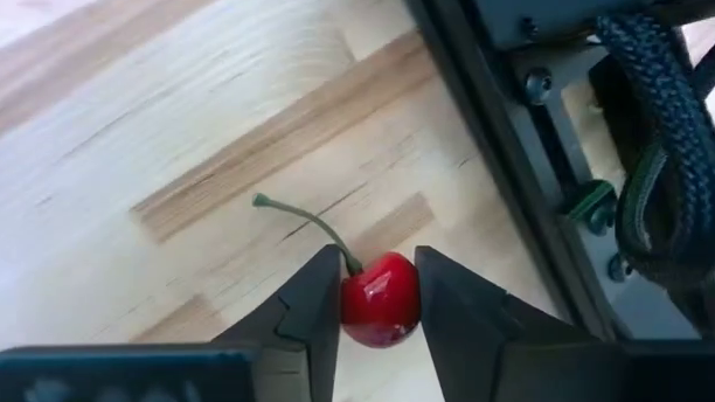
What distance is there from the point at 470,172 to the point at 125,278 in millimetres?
109

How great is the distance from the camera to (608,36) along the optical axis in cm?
6.9

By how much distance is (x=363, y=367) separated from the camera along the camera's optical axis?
0.421ft

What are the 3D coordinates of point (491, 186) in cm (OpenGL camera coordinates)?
(4.7, 0.5, -13.2)

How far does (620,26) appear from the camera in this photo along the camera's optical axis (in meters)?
0.069

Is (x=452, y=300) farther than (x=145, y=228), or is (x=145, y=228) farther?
(x=145, y=228)

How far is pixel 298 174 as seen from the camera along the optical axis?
11.0 centimetres

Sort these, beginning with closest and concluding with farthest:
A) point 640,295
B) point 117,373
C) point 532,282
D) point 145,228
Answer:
point 117,373, point 145,228, point 640,295, point 532,282

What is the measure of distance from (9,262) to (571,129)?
0.157 m

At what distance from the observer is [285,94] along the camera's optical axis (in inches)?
4.16

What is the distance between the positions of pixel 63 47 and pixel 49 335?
7.2 centimetres

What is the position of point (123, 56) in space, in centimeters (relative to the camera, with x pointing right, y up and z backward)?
(-5.8, 3.6, -9.1)

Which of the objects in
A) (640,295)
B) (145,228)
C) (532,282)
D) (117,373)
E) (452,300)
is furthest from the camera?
(532,282)

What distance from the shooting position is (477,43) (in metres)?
0.096

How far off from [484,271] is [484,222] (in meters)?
0.018

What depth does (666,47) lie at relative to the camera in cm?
6.6

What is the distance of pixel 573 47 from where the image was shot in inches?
3.80

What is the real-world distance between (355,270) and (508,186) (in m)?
0.058

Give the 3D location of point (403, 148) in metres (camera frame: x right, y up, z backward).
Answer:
(0.014, 0.016, -0.119)

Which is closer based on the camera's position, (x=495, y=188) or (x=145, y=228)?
(x=145, y=228)

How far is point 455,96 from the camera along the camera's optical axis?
4.77 inches

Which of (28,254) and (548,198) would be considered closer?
(28,254)

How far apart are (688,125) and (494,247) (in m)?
0.077
